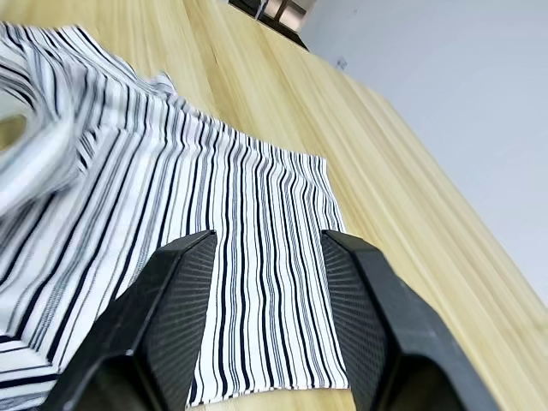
The camera's distance to pixel (474, 342) is greater than its distance to pixel (38, 199) by 7.7 in.
The depth at pixel (288, 380) is 7.3 in.
The camera sees pixel (371, 217) at a depth of 15.4 in.
The z-distance from the camera to pixel (177, 104) is 11.4 in.
Depth comparison of pixel (283, 371) and pixel (392, 218): the farther is pixel (392, 218).
Going straight from pixel (474, 342) to pixel (177, 104) covers 19.3 in.
